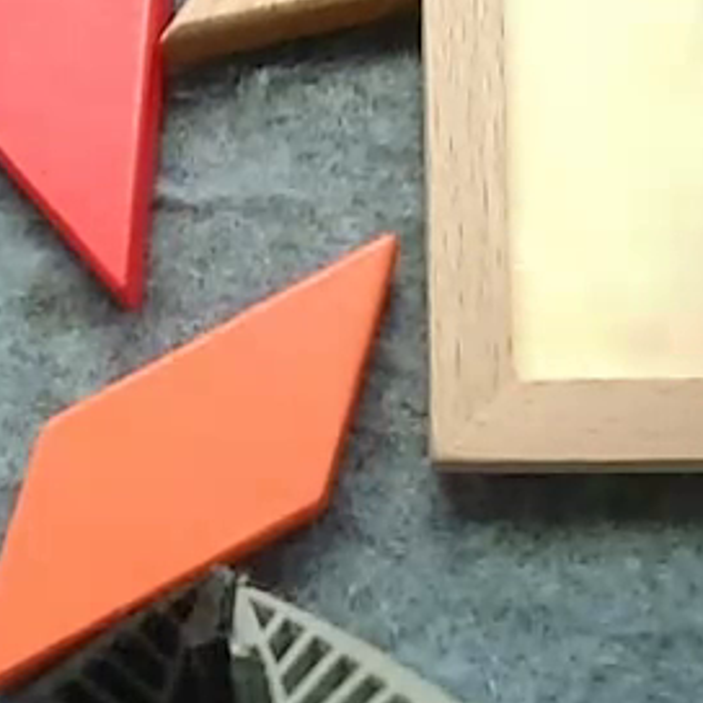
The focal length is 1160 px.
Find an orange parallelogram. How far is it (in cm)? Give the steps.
Position in the image: (184, 466)
Edges: (127, 376), (229, 562)
Span in the image = sqrt((229 - 127)^2 + (562 - 376)^2) = 212 px
True span: about 2.6 cm
Distance from the camera = focal length * true span / span in the image = 1160 * 2.6 / 212 = 14.2 cm
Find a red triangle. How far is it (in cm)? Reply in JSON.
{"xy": [40, 11], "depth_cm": 15.2}
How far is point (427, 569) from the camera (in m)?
0.14
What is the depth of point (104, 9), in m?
0.15
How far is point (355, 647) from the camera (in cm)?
11.1
